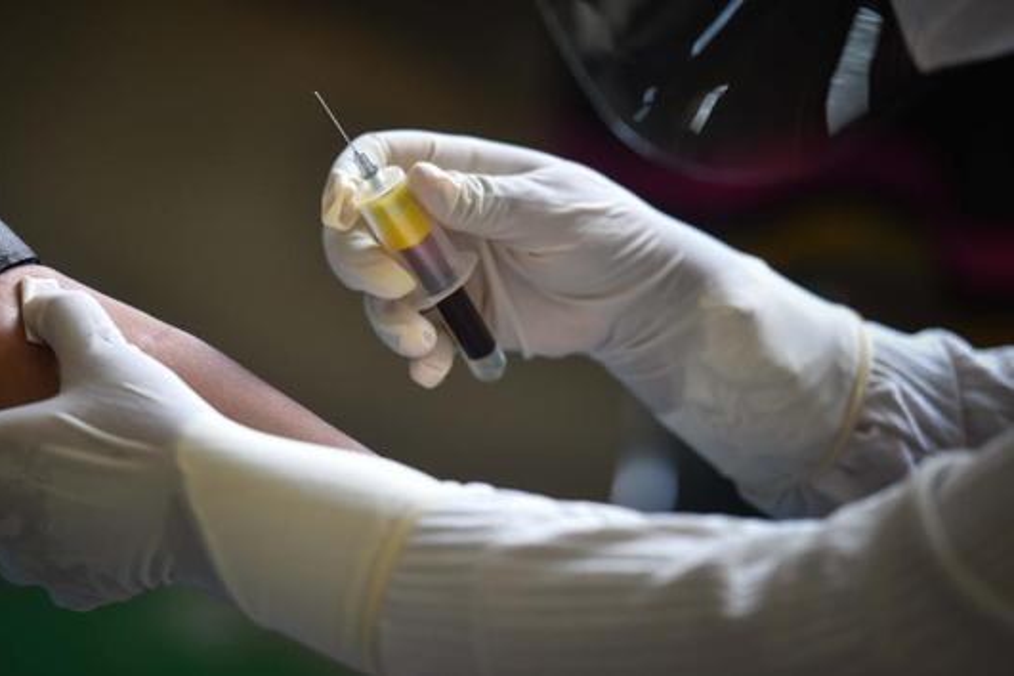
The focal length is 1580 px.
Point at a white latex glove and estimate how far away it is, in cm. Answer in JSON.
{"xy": [615, 304], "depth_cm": 61.7}
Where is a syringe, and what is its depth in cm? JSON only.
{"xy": [424, 256], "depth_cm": 56.5}
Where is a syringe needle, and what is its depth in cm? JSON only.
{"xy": [350, 146], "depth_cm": 56.9}
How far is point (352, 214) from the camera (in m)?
0.569
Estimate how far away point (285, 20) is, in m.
0.795
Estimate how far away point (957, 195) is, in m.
0.792
